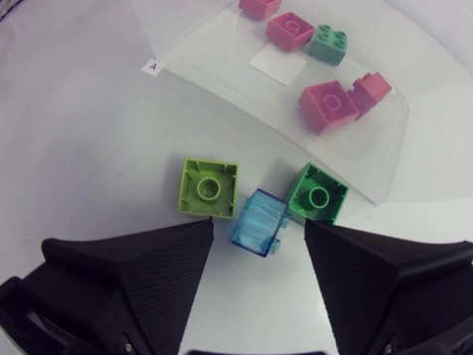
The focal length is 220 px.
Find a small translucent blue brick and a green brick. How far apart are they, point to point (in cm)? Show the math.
Small translucent blue brick: pixel (263, 217), depth ≈ 11.4 cm
Green brick: pixel (315, 196), depth ≈ 13.7 cm
Offset in the image plane ≈ 3.4 cm
Depth offset = 13.7 - 11.4 = 2.3 cm
Total distance = √(offset in the image plane² + depth offset²) = √(3.4² + 2.3²) = 4.1 cm
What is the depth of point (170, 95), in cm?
15.7
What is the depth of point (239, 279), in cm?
12.8
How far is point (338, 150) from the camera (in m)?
0.167
